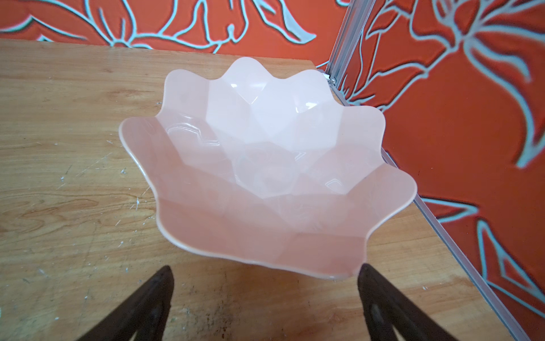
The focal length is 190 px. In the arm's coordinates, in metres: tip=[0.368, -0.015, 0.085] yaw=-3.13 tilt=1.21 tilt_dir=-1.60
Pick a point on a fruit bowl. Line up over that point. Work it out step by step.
Fruit bowl: pixel (275, 185)
Going straight down, the gripper lands at: (254, 302)
Offset right in the image ≈ 0.020 m
Offset up in the image ≈ 0.104 m
Image right, in the arm's axes = (cos(yaw), sin(yaw)) = (cos(-3.13), sin(-3.13)) = (-1.000, -0.012)
Image up, in the arm's axes = (-sin(yaw), cos(yaw)) = (0.012, -1.000)
Move = offset right × image right + offset up × image up = 0.020 × (-1.000, -0.012) + 0.104 × (0.012, -1.000) = (-0.019, -0.104) m
New position = tip + move = (0.368, -0.015) + (-0.019, -0.104) = (0.349, -0.119) m
Length of the move = √((-0.019)² + (-0.104)²) = 0.106 m
Lined up already (within 0.02 m)? 0.106 ≥ 0.02, so no
